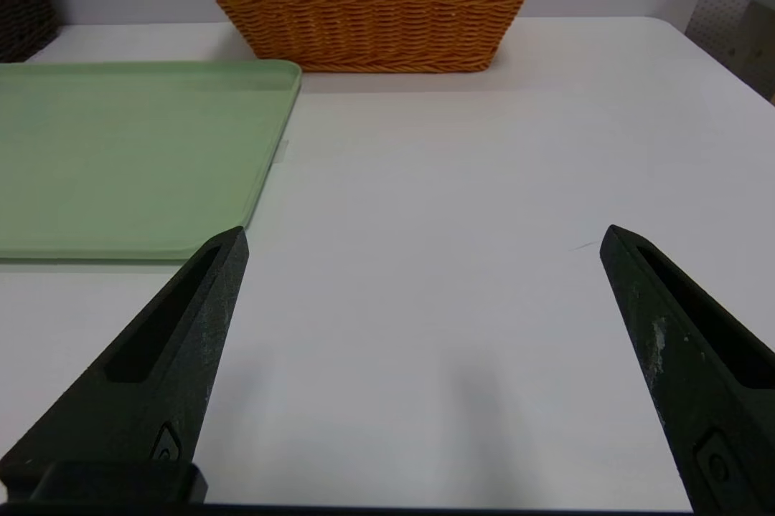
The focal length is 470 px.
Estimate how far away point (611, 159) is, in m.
0.332
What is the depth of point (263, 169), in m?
0.326
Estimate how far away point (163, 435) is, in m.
0.073
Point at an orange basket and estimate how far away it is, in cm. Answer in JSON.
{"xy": [329, 34], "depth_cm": 41.3}
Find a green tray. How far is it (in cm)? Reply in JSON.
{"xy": [96, 162], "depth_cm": 34.0}
